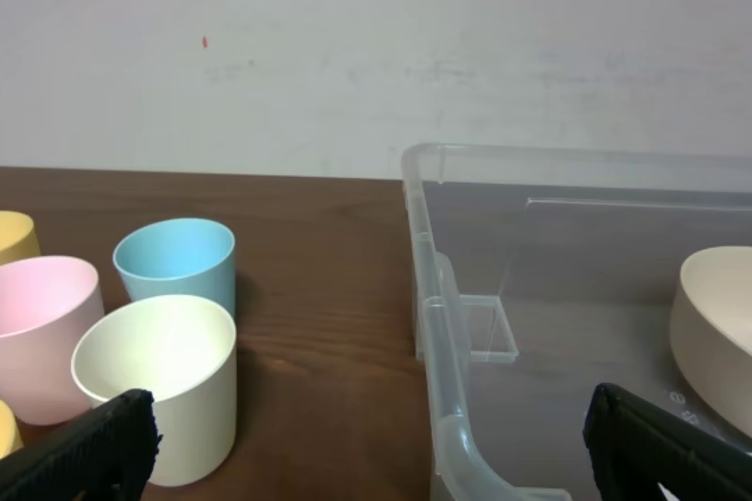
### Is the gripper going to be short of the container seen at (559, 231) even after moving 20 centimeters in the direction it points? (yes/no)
Yes

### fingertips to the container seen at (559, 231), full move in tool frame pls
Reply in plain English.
Move 15.3 centimeters to the right, 6.8 centimeters down and 25.1 centimeters forward.

